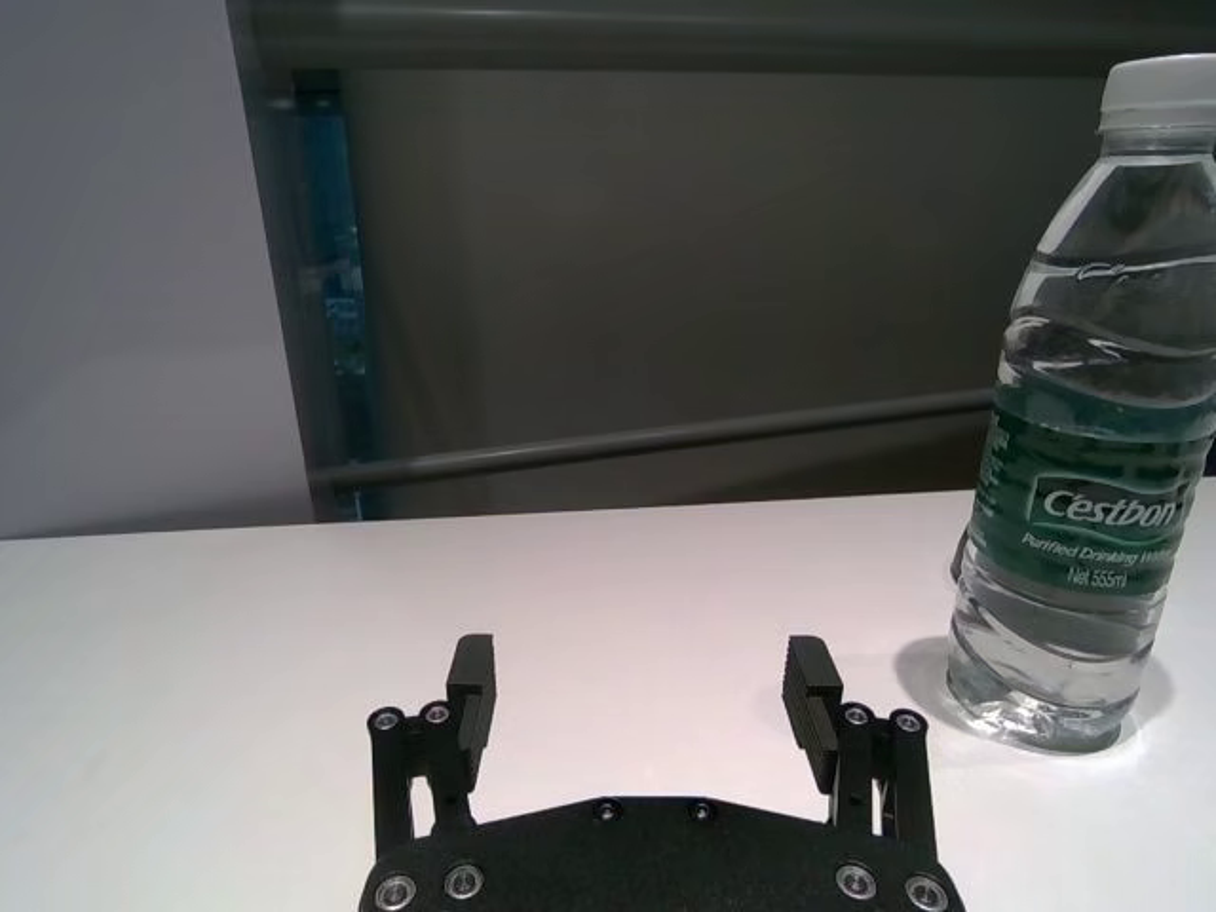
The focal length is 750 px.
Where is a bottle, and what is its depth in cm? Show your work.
Location: (1093, 475)
Opposite edges: (1026, 745), (1184, 58)
Size in pixels = sqrt((1184 - 1026)^2 + (745 - 58)^2) = 705 px
Real size: about 22.7 cm
Distance = focal length * real size / size in pixels = 750 * 22.7 / 705 = 24.1 cm
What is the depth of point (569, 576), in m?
0.39
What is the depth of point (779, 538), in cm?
43.2
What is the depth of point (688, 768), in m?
0.26
